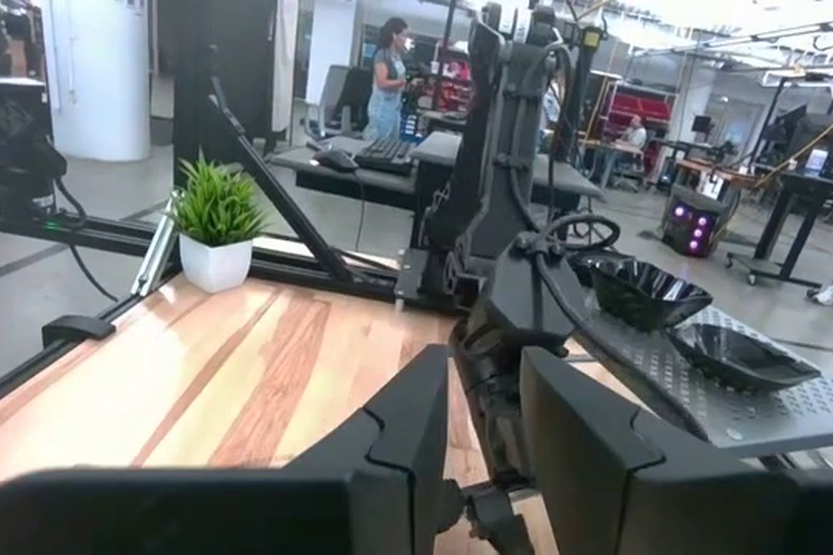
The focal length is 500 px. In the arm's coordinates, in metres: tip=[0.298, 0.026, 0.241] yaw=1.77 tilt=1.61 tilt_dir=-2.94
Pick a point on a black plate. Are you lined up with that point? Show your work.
Black plate: at (739, 361)
Spot straight below the gripper: below the image
Offset right in the image: about 0.252 m
Offset up in the image: about 0.254 m
Image right, in the arm's axes = (cos(yaw), sin(yaw)) = (cos(1.77), sin(1.77)) = (-0.198, 0.980)
Image up, in the arm's axes = (-sin(yaw), cos(yaw)) = (-0.980, -0.198)
Move = offset right * image right + offset up * image up = 0.252 * (-0.198, 0.980) + 0.254 * (-0.980, -0.198) = (-0.299, 0.197) m
New position = tip + move = (0.298, 0.026) + (-0.299, 0.197) = (-0.001, 0.223) m
Distance to move = sqrt((-0.299)^2 + 0.197^2) = 0.358 m
Lined up (within 0.02 m)? 0.358 >= 0.02, so no
